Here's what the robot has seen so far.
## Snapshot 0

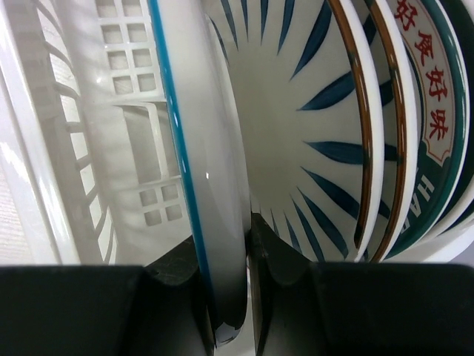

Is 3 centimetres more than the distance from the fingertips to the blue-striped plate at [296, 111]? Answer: nope
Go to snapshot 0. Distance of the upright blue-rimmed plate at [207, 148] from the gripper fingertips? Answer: approximately 8.0 centimetres
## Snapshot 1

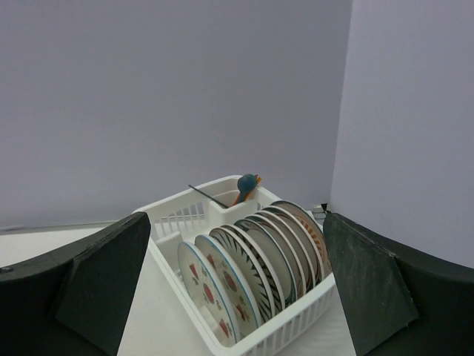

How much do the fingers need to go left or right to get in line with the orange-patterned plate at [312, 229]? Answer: 13.8 centimetres right
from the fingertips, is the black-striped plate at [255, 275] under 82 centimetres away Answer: yep
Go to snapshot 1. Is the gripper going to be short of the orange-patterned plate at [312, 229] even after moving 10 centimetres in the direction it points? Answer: yep
